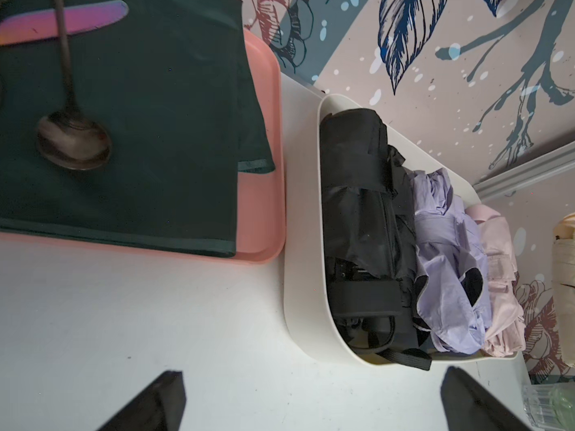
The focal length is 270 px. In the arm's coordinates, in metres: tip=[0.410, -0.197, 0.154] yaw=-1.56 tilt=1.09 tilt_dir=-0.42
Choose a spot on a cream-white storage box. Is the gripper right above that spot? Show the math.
Cream-white storage box: at (300, 283)
Where the gripper would land: (189, 377)
Offset right in the picture: about 0.064 m
Offset up in the picture: about 0.065 m
Picture right, in the arm's axes = (cos(yaw), sin(yaw)) = (cos(-1.56), sin(-1.56)) = (0.011, -1.000)
Picture up, in the arm's axes = (-sin(yaw), cos(yaw)) = (1.000, 0.011)
Move = offset right * picture right + offset up * picture up = 0.064 * (0.011, -1.000) + 0.065 * (1.000, 0.011) = (0.066, -0.063) m
Target = tip + move = (0.410, -0.197) + (0.066, -0.063) = (0.476, -0.260) m
Distance to move = sqrt(0.066^2 + (-0.063)^2) = 0.091 m
Lined up (within 0.02 m)? 0.091 >= 0.02, so no
